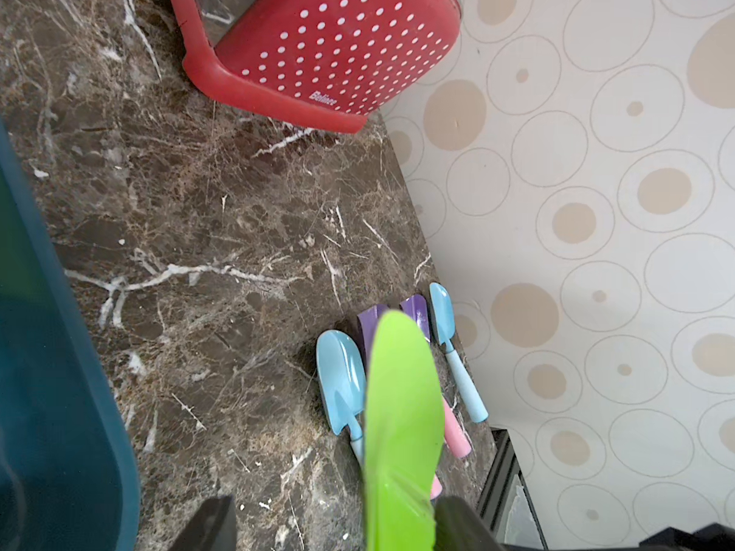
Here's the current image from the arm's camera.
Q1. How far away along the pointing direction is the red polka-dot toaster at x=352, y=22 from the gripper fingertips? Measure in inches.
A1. The red polka-dot toaster at x=352, y=22 is 12.9 in ahead.

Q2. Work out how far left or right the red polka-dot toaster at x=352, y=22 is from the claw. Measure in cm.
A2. Roughly 1.6 cm right for the red polka-dot toaster at x=352, y=22.

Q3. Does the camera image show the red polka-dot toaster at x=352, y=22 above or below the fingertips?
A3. The red polka-dot toaster at x=352, y=22 appears above the fingertips in the camera image.

